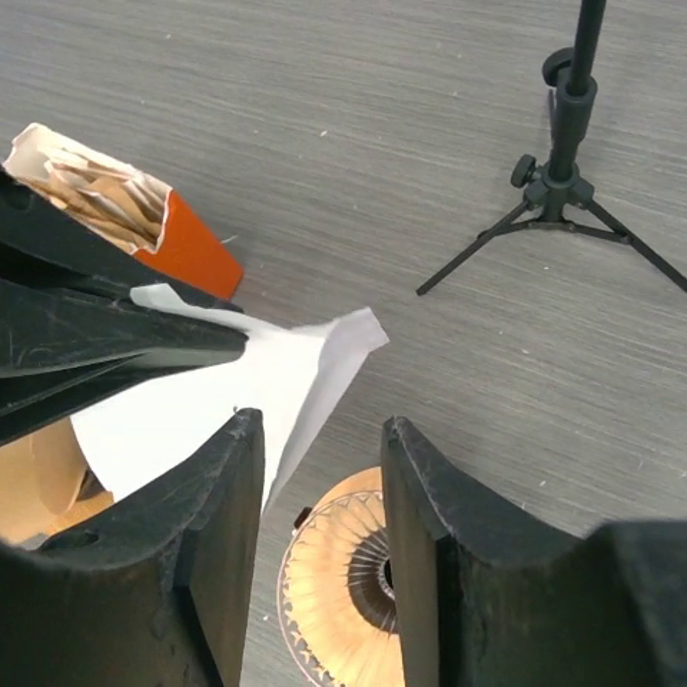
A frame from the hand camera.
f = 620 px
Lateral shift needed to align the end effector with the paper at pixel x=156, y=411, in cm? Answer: Roughly 5.7 cm left.
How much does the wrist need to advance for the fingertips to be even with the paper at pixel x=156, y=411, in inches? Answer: Around 1.5 in forward.
